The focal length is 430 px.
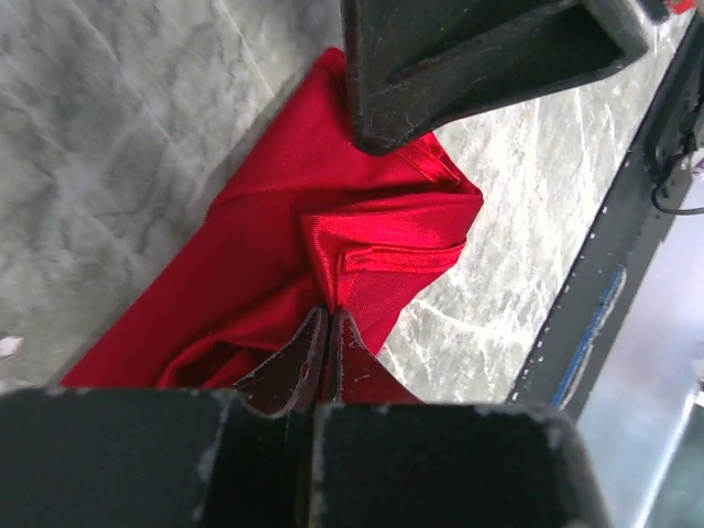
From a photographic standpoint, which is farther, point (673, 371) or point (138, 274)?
point (673, 371)

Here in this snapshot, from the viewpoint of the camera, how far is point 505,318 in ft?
0.823

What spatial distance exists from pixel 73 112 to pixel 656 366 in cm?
56.2

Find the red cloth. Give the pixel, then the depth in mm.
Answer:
[264, 231], 135 mm

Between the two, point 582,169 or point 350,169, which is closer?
point 350,169

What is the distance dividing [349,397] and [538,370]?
0.255 m

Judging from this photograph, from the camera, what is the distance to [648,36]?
0.265 feet

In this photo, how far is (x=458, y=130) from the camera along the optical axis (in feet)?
0.617

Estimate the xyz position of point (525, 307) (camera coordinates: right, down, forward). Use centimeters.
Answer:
(10.7, 2.5, 26.2)

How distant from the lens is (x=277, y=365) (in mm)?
93

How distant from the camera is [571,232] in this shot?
10.84 inches

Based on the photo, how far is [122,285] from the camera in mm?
121

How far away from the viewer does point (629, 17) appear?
0.077 metres

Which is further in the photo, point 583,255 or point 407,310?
point 583,255

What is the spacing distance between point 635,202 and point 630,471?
1.216 feet

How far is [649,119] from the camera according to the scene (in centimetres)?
30.5

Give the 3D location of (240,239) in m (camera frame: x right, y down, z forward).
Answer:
(-0.034, -0.008, 0.132)

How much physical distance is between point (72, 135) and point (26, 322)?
0.161 feet
